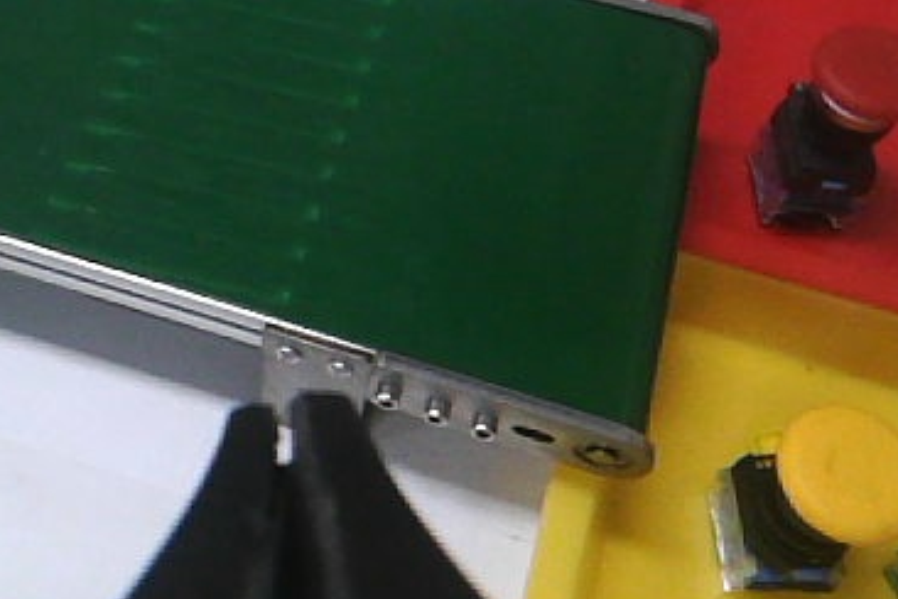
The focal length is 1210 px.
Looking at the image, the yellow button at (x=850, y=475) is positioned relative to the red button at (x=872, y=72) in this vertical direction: down.
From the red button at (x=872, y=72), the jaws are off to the left as seen in the photo.
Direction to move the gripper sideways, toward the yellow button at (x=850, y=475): right.
